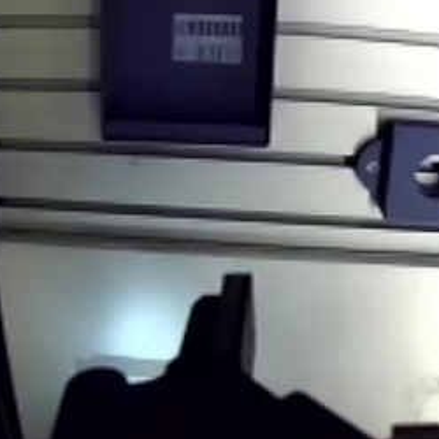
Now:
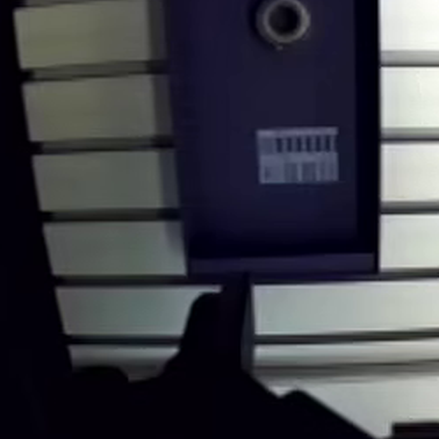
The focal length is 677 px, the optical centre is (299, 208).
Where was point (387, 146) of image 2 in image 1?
[283, 37]
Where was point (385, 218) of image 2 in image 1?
[278, 102]
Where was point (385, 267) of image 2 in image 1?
[277, 149]
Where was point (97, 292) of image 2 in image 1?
[26, 156]
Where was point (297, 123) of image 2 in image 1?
[208, 10]
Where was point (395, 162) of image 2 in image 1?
[291, 52]
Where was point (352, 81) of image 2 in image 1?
out of view
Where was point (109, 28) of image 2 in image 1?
out of view
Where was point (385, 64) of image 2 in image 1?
out of view
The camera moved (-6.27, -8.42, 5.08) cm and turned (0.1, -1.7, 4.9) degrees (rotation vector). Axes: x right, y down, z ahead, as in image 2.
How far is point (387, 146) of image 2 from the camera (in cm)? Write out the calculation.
Same point in image 1: (283, 37)
Lens distortion: too large to triangulate
Estimated depth ≈ 43.7 cm
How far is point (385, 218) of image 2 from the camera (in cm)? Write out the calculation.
Same point in image 1: (278, 102)
Lens distortion: small
Without the rotation = (278, 102) rotated by (-0.1, 1.7, -4.9) degrees = (289, 105)
Shift in y = 105 - 218 = -113 px
Pixels from centre = 105 - 208 = -103 px
Depth = (focal length * move down - pixels from centre * move ahead) / shift = (677 * (-8.42) - (-103) * 5.08) / (-113) = (-5700.34 - (-523.24)) / (-113) = -5177.1 / (-113) = 45.8 cm
